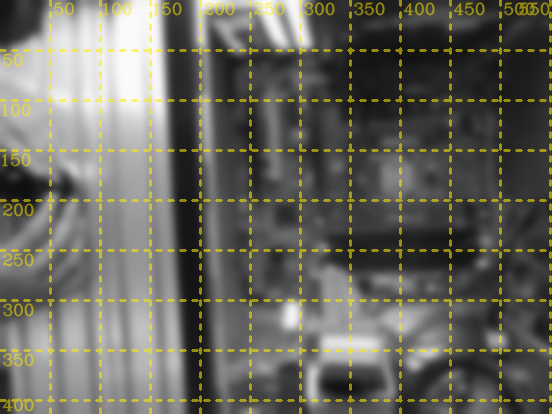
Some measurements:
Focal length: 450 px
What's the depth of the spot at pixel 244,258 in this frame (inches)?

~17.3 inches

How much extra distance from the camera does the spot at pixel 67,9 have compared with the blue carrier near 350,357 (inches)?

~14.5 inches

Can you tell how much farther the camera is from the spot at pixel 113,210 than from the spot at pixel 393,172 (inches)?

~2.7 inches

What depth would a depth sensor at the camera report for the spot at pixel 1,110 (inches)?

~17.3 inches

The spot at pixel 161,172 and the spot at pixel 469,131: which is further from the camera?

the spot at pixel 161,172

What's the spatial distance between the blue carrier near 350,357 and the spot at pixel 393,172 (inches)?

~12.6 inches

